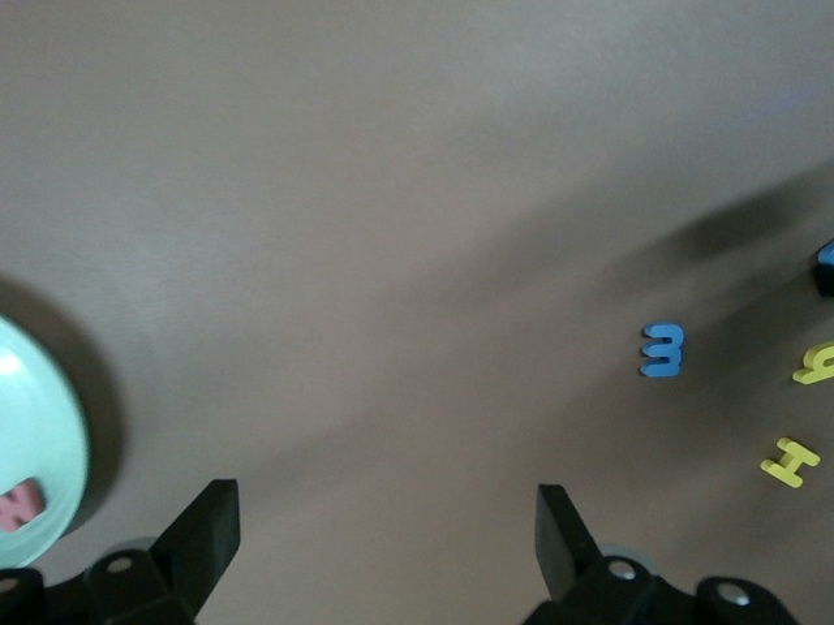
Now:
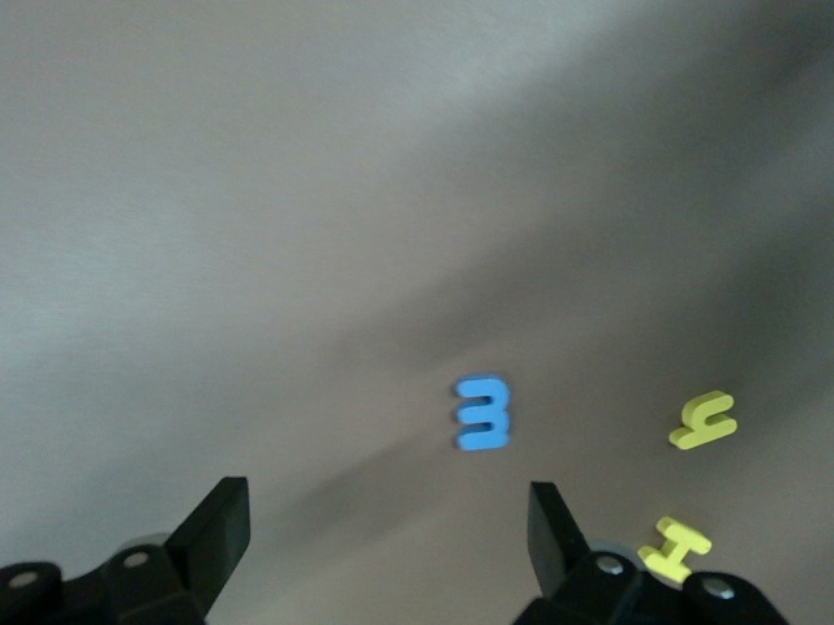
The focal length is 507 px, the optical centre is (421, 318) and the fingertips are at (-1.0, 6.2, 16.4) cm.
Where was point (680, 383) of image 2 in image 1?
[806, 331]
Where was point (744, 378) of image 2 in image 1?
out of view
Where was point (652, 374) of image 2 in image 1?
[785, 326]
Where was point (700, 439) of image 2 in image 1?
[818, 376]
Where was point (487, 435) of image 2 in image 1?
[665, 366]
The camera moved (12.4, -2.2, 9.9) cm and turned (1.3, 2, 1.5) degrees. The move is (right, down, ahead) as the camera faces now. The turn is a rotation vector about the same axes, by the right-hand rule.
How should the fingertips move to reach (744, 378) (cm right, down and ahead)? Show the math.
In image 1: out of view, so can't triangulate
Depth ≈ 27.1 cm
Right of the camera ≈ 17.5 cm
Down from the camera ≈ 3.3 cm
Offset = (right, down, depth) - fingertips = (17.5, 3.3, 27.1) - (-1.0, 6.2, 16.4) = (18.5, -2.9, 10.7) cm
Would closing now pinch that exact spot? no
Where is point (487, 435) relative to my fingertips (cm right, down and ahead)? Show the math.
In image 1: (665, 366)
Lens distortion: small
Without the rotation = (665, 366) rotated by (-1.3, -2, -1.5) degrees = (645, 371)
Shift in x = 645 - 487 = 158 px
Pixels from centre = 645 - 421 = 224 px
Depth = (focal length * move right - pixels from centre * move ahead) / shift = (507 * 12.4 - 224 * 9.9) / 158 = (6286.8 - 2217.6) / 158 = 4069.2 / 158 = 25.8 cm
Right of the camera = (x - centre x) * depth / focal length = (487 - 421) * 25.8 / 507 = 3.4 cm
Down from the camera = (y - centre y) * depth / focal length = (435 - 318) * 25.8 / 507 = 6.0 cm
Offset = (right, down, depth) - fingertips = (3.4, 6.0, 25.8) - (-1.0, 6.2, 16.4) = (4.4, -0.2, 9.4) cm
Would closing now pinch that exact spot? no
